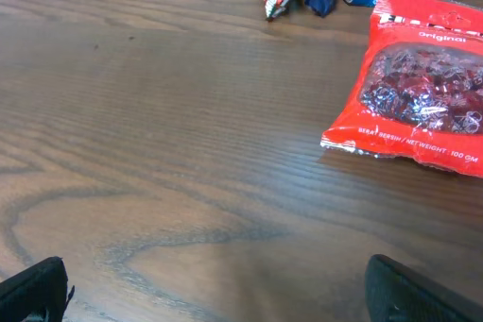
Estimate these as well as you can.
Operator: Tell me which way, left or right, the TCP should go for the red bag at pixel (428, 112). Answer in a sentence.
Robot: To grasp the red bag, the jaws have to slide right.
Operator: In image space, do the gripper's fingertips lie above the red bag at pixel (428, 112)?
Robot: No.
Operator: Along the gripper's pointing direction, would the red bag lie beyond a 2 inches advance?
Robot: yes
